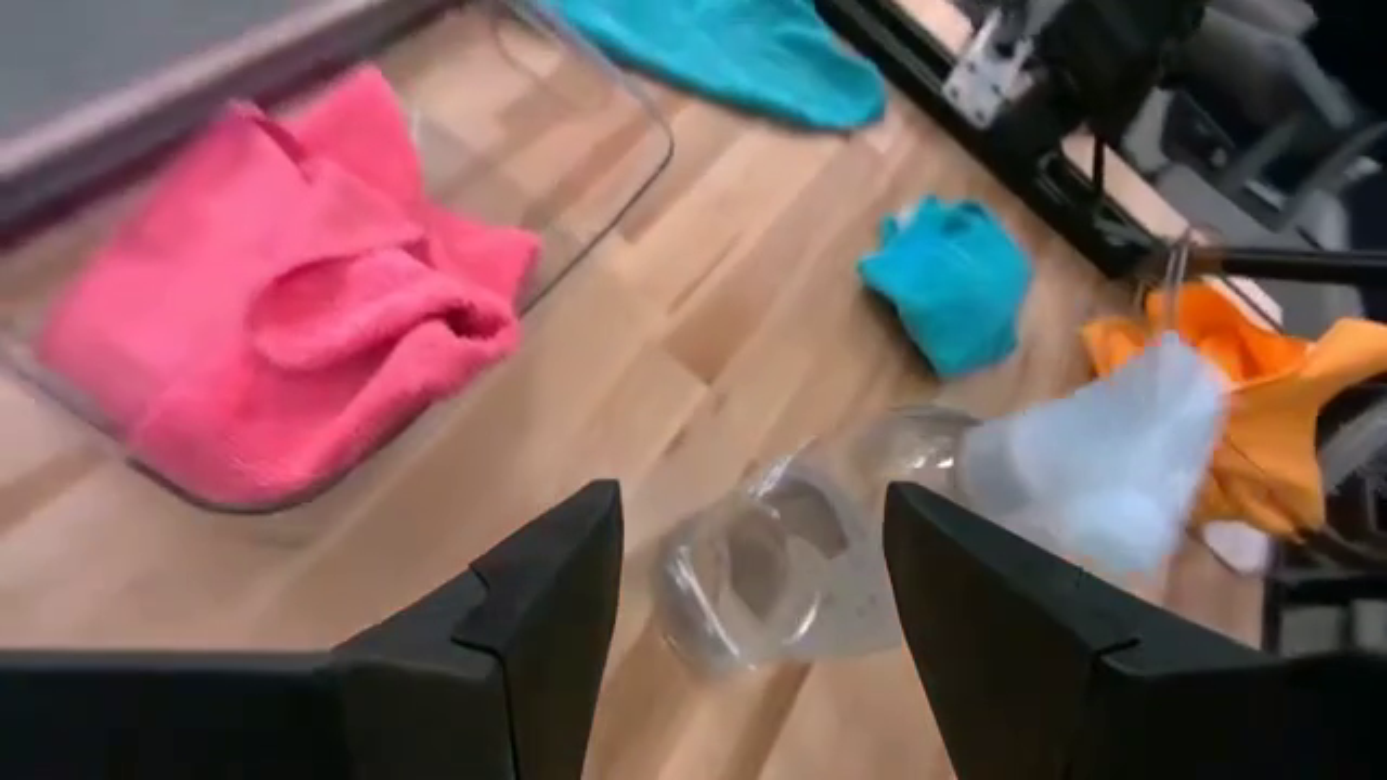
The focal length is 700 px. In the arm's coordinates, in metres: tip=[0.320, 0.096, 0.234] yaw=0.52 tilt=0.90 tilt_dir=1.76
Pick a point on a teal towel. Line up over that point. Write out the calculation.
Teal towel: pixel (945, 269)
Where the gripper would land: (516, 678)
Offset right in the image ≈ 0.250 m
Offset up in the image ≈ 0.261 m
Image right, in the arm's axes = (cos(yaw), sin(yaw)) = (cos(0.52), sin(0.52)) = (0.868, 0.497)
Image up, in the arm's axes = (-sin(yaw), cos(yaw)) = (-0.497, 0.868)
Move = offset right × image right + offset up × image up = 0.250 × (0.868, 0.497) + 0.261 × (-0.497, 0.868) = (0.087, 0.351) m
Target = tip + move = (0.320, 0.096) + (0.087, 0.351) = (0.407, 0.447) m
Distance to move = √(0.087² + 0.351²) = 0.362 m
Lined up to begin with (within 0.02 m)? 0.362 ≥ 0.02, so no
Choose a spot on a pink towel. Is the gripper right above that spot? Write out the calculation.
Pink towel: pixel (291, 304)
Where the gripper would land: (516, 678)
Offset right in the image ≈ -0.111 m
Offset up in the image ≈ 0.121 m
Image right, in the arm's axes = (cos(yaw), sin(yaw)) = (cos(0.52), sin(0.52)) = (0.868, 0.497)
Image up, in the arm's axes = (-sin(yaw), cos(yaw)) = (-0.497, 0.868)
Move = offset right × image right + offset up × image up = -0.111 × (0.868, 0.497) + 0.121 × (-0.497, 0.868) = (-0.156, 0.050) m
Target = tip + move = (0.320, 0.096) + (-0.156, 0.050) = (0.164, 0.146) m
Distance to move = √((-0.156)² + 0.050²) = 0.164 m
Lined up (within 0.02 m)? 0.164 ≥ 0.02, so no
